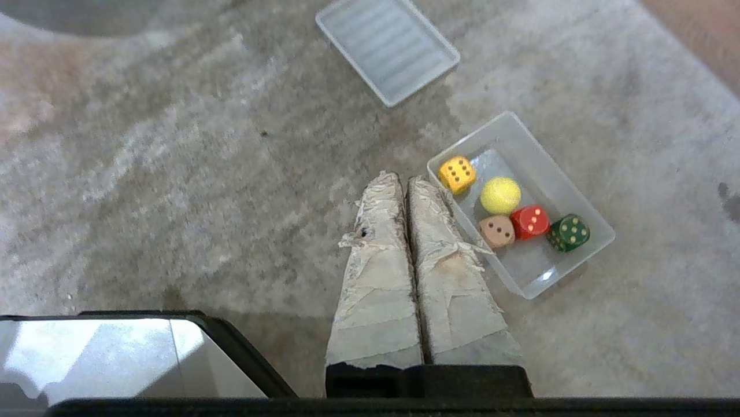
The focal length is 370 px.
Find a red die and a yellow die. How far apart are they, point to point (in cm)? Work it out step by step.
Red die: at (530, 220), depth ≈ 60.2 cm
Yellow die: at (455, 171), depth ≈ 62.8 cm
Gap in the image plane ≈ 14.2 cm
Depth gap = 62.8 − 60.2 = 2.6 cm
Distance = √(gap in the image plane² + depth gap²) = √(14.2² + 2.6²) = 14.4 cm
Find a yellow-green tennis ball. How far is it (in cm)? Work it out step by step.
Location: (502, 193)
Opposite edges: (481, 195), (521, 196)
Size in pixels = √((521 − 481)² + (196 − 195)²) = 40 px
True size ≈ 6.3 cm
Depth = focal length × true size / size in pixels = 370 × 6.3 / 40 = 58.3 cm
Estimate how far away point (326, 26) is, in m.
0.782
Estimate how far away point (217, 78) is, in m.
0.767
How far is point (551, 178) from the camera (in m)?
0.627
